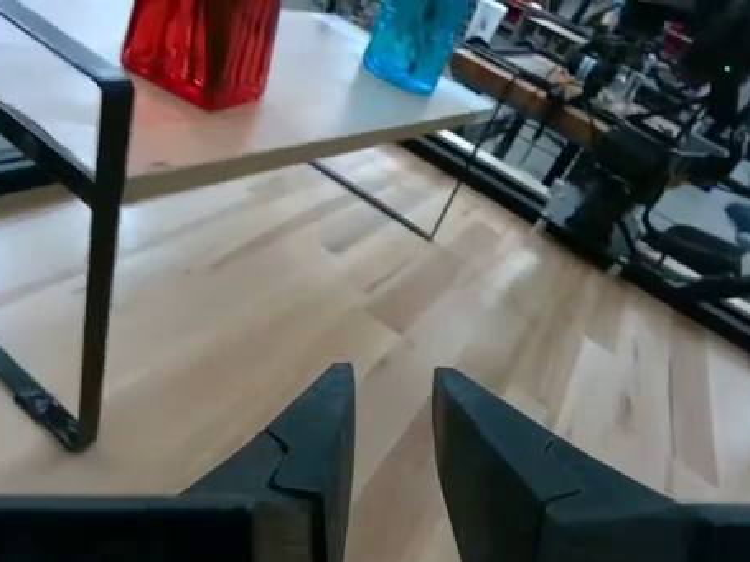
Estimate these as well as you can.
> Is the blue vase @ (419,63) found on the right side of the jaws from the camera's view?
yep
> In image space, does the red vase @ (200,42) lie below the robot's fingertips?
nope
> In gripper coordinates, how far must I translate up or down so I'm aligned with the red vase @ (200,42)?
3 inches up
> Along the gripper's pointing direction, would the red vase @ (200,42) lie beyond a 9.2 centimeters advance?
yep
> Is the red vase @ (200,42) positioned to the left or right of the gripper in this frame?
left
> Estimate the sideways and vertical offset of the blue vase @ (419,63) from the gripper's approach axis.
2 inches to the right / 3 inches up
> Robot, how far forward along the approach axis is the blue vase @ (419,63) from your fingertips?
14 inches
